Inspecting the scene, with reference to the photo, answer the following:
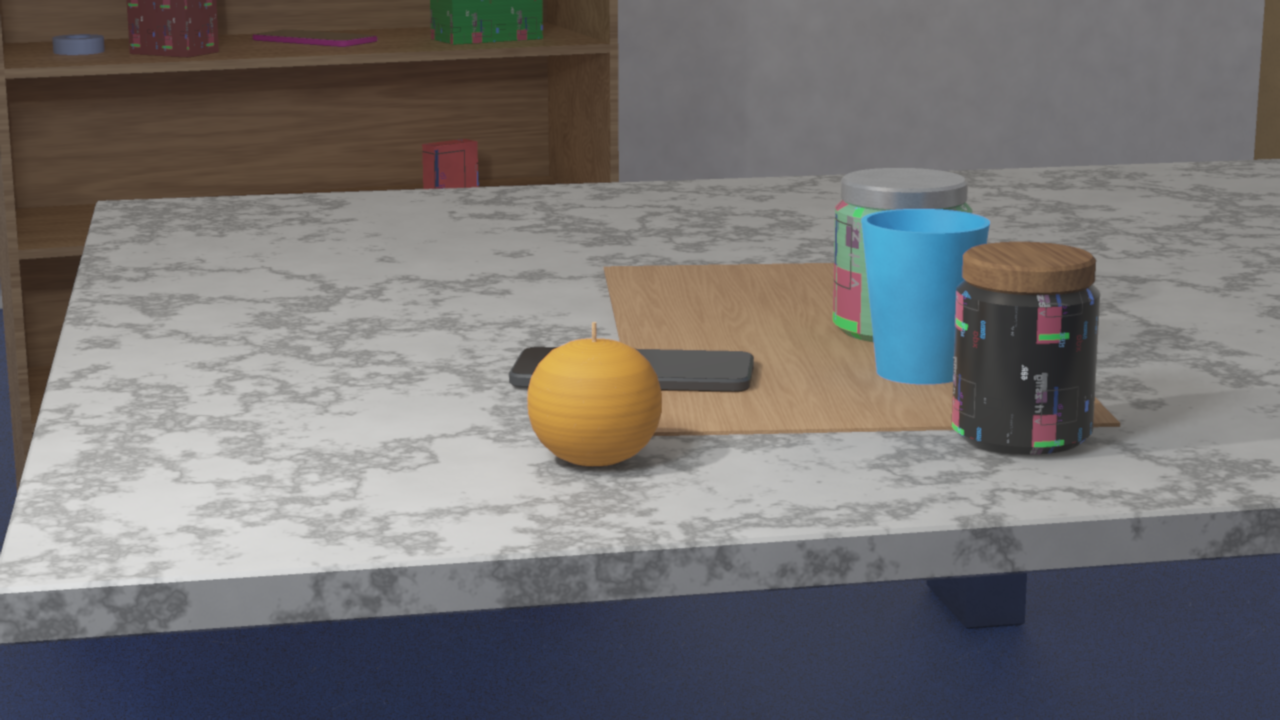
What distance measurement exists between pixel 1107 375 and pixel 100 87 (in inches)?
76.46

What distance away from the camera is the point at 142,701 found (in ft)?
8.128

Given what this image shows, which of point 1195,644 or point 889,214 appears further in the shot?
point 1195,644

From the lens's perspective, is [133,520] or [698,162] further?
[698,162]

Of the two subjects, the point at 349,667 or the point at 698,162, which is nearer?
the point at 349,667

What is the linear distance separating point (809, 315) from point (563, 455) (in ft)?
1.226

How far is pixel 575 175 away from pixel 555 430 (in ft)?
6.414

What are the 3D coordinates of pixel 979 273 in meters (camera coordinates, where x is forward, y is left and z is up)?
(1.148, -0.179, 0.046)

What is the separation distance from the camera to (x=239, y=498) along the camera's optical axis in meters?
1.098

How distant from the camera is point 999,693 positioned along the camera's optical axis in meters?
2.494

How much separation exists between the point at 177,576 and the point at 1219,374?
660mm

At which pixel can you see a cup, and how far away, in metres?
[917, 288], 1.274 metres

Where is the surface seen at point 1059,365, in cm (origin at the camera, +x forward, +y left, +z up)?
(114.3, -22.0, -0.3)

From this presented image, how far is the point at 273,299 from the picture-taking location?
5.002 feet

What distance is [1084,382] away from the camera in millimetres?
1155

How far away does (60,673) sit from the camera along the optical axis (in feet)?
8.387

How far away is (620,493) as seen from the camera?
3.624 ft

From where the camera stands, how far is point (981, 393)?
1157mm
